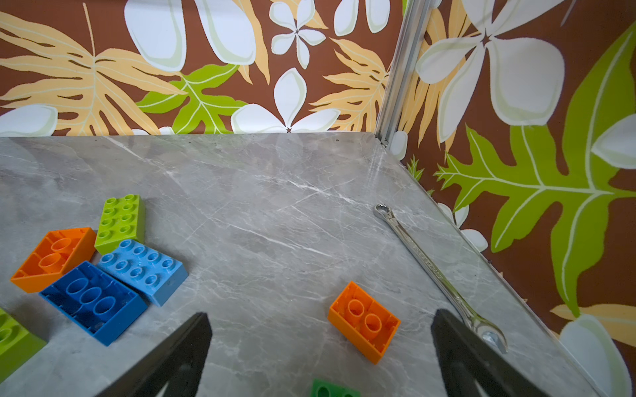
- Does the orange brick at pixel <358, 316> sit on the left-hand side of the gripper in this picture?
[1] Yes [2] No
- [2]
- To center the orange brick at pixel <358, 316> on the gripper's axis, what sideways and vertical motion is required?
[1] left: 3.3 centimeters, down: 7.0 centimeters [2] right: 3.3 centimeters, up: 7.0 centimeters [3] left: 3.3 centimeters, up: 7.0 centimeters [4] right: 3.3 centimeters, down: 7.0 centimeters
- [4]
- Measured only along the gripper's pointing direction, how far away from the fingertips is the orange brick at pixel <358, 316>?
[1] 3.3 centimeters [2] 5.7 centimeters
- [2]
